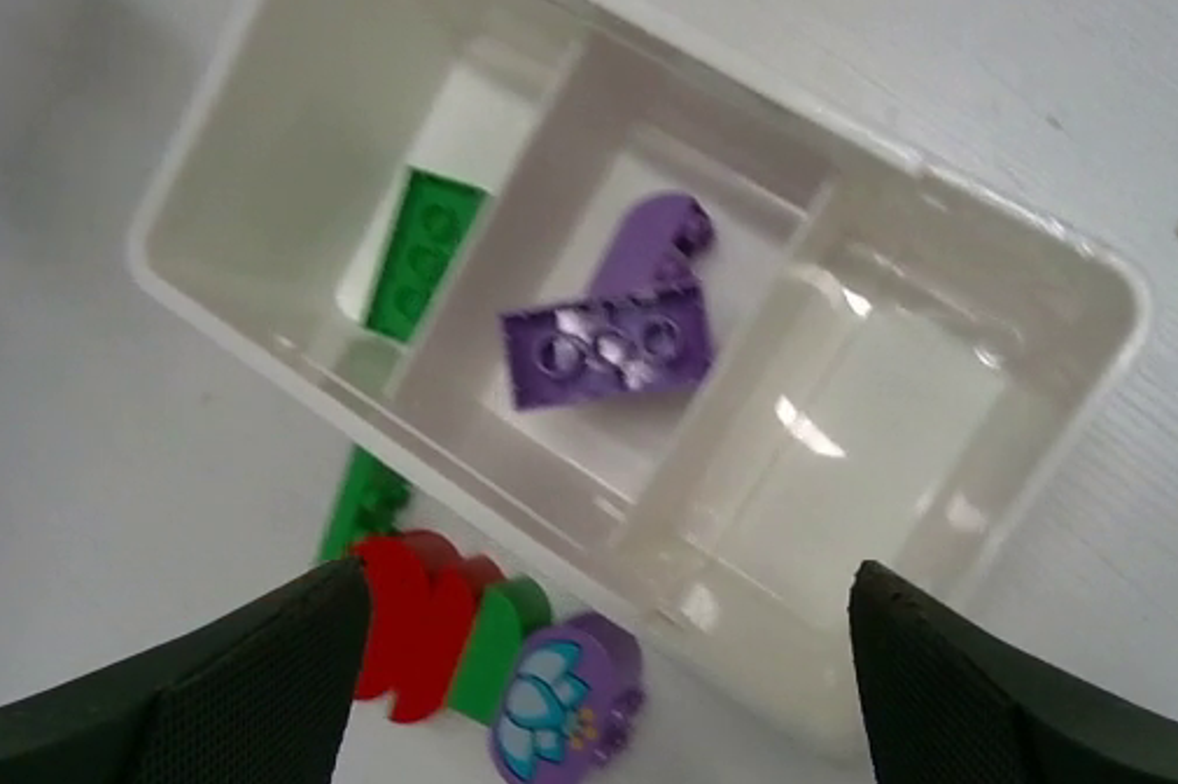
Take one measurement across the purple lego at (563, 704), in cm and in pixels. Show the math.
Real size ≈ 4.7 cm
Edges: (510, 683), (630, 732)
Apparent size = √((630 − 510)² + (732 − 683)²) = 130 px
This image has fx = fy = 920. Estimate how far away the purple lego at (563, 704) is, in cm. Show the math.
Depth = focal length × real size ÷ apparent size = 920 × 4.7 ÷ 130 = 33.3 cm
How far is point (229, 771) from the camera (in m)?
0.103
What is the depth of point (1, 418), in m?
0.419
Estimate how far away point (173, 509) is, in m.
0.394
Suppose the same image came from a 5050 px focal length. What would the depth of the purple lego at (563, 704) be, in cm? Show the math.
Depth = focal length × real size ÷ apparent size = 5050 × 4.7 ÷ 130 = 182.6 cm
